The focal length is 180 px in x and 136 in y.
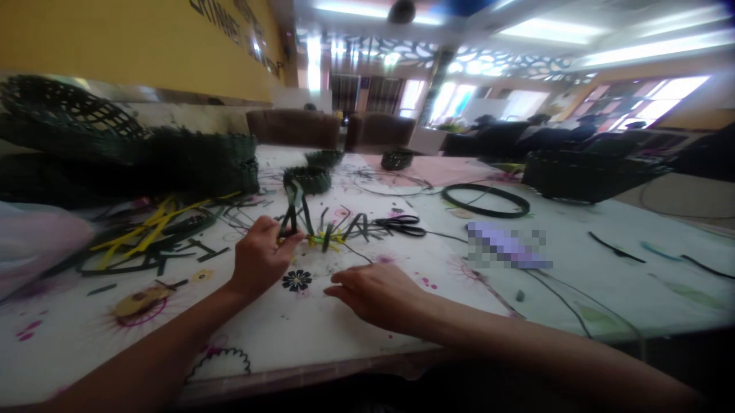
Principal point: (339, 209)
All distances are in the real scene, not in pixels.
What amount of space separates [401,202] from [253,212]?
0.458 metres

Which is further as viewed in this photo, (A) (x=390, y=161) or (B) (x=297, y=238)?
(A) (x=390, y=161)

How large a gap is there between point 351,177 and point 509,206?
58.6 cm

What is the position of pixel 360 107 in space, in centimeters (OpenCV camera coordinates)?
(53.8, -346.1, 455.5)

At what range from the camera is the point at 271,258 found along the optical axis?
0.730 feet

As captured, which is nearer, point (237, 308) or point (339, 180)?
point (237, 308)

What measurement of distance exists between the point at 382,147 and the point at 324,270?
67.07 inches

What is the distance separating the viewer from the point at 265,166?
2.769 ft

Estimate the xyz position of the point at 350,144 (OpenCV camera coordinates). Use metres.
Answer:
(0.105, -0.827, 1.691)

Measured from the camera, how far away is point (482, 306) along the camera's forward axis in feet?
0.927

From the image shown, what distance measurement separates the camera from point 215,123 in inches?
44.90

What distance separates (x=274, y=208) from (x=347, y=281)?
401 mm

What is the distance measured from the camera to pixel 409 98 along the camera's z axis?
510.8 cm

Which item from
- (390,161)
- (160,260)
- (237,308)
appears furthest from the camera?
(390,161)

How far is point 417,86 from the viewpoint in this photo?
457.5 cm

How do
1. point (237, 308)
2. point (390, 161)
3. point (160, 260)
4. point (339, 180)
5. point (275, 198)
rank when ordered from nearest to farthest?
point (237, 308) < point (160, 260) < point (275, 198) < point (339, 180) < point (390, 161)

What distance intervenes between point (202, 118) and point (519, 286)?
1.555 metres

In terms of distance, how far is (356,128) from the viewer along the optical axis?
1.607 m

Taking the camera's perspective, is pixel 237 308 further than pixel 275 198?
No

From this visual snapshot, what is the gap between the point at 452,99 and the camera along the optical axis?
194.39 inches

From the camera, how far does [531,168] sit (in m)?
0.784

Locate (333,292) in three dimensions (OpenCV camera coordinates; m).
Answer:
(-0.007, 0.133, 0.218)

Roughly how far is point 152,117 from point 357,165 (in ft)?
2.963
